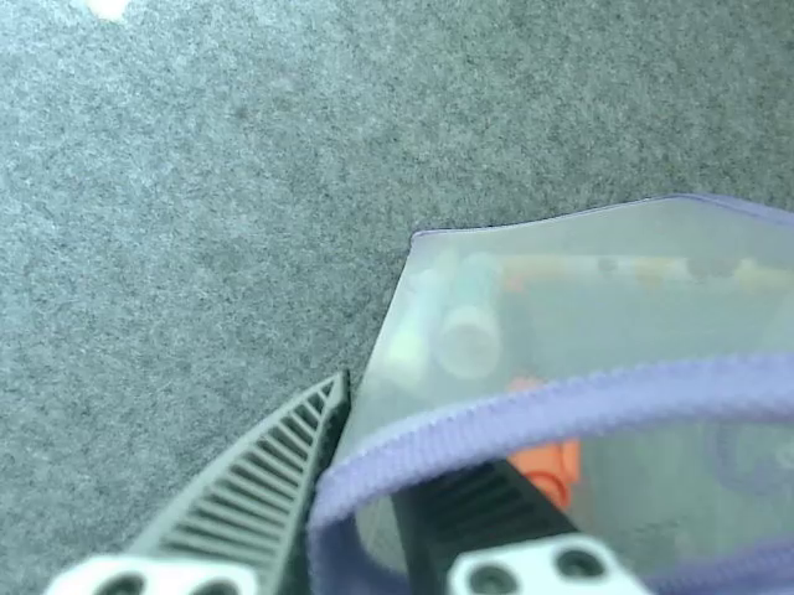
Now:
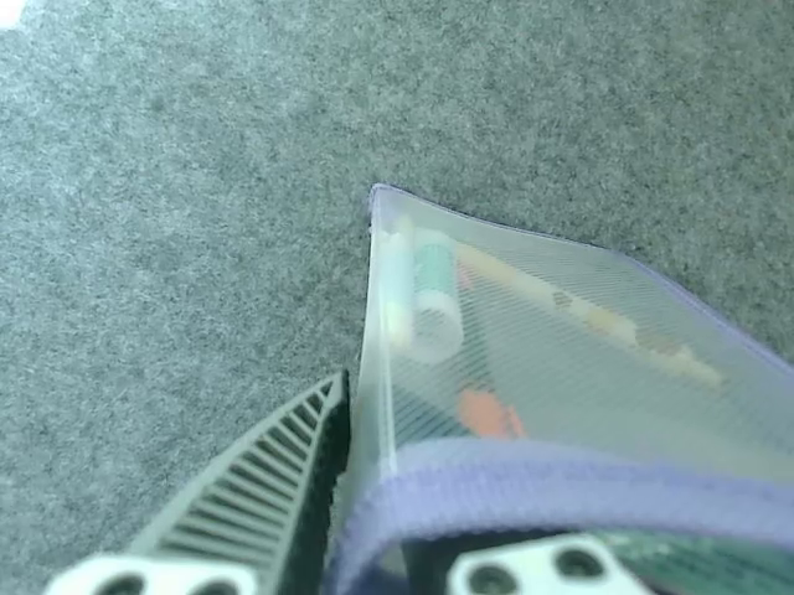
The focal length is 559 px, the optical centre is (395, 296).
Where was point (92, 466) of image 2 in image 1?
[128, 453]
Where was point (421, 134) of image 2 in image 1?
[483, 174]
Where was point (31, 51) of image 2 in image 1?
[129, 45]
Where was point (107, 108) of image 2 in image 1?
[193, 109]
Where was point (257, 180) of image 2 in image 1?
[324, 196]
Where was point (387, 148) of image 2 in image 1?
[450, 183]
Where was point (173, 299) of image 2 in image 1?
[229, 299]
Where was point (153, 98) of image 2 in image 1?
[238, 106]
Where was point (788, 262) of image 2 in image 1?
out of view
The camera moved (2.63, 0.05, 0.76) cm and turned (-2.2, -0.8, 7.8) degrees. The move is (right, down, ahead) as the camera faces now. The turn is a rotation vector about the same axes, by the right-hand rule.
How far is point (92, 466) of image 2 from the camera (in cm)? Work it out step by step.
In image 1: (128, 453)
Lens distortion: small
Corrected for the turn = (128, 453) rotated by (2.2, 0.8, -7.8) degrees = (162, 463)
Disparity in x = 162 - 92 = 70 px
Pixels from centre = 162 - 395 = -233 px
Depth = (focal length · move right - pixels from centre · move ahead) / disparity = (559 · 2.63 - (-233) · 0.76) / 70 = (1470.17 - (-177.08)) / 70 = 1647.25 / 70 = 23.5 cm
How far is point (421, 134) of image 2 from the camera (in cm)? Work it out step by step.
In image 1: (483, 174)
Lens distortion: small
Corrected for the turn = (483, 174) rotated by (2.2, 0.8, -7.8) degrees = (473, 140)
Disparity in x = 473 - 421 = 52 px
Pixels from centre = 473 - 395 = 78 px
Depth = (focal length · move right - pixels from centre · move ahead) / disparity = (559 · 2.63 - 78 · 0.76) / 52 = (1470.17 - 59.28) / 52 = 1410.89 / 52 = 27.1 cm
